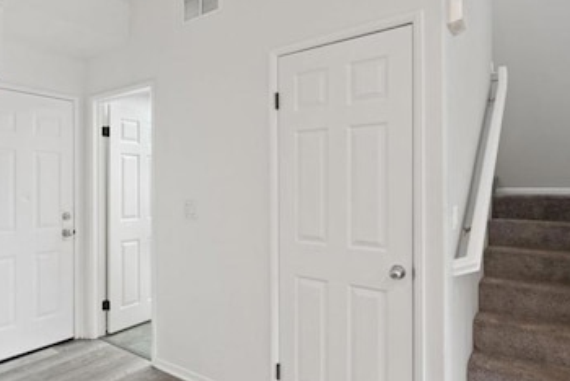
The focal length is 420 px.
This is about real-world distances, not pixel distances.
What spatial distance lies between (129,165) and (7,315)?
5.03ft

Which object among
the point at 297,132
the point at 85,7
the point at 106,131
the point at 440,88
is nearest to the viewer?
the point at 440,88

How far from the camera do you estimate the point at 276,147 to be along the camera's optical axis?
2.36 m

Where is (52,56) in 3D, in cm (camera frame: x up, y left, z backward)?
(106, 184, -310)

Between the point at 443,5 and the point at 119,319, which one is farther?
the point at 119,319

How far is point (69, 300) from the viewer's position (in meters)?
3.30

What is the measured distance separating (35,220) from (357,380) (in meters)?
2.53

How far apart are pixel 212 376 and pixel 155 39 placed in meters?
2.31

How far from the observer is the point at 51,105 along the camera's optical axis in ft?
10.2

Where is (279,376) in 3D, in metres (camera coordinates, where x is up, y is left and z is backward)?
(-1.04, 0.05, -2.41)

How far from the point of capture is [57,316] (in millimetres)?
3212

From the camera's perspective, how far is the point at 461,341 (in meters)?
2.24

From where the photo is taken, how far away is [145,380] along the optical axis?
9.08 feet

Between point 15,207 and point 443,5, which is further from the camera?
point 15,207

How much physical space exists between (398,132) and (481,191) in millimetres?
671

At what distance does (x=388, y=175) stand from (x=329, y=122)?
39 centimetres

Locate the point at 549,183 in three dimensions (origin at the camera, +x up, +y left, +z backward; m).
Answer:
(0.07, -2.35, -4.26)

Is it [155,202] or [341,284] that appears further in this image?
[155,202]

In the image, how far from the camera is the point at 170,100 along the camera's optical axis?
2.83 metres

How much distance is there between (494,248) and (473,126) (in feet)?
2.96

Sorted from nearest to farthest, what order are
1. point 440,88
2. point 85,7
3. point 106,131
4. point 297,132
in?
point 440,88
point 297,132
point 85,7
point 106,131

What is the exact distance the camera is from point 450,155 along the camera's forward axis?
6.54 ft

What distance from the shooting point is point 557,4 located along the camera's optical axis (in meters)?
4.18
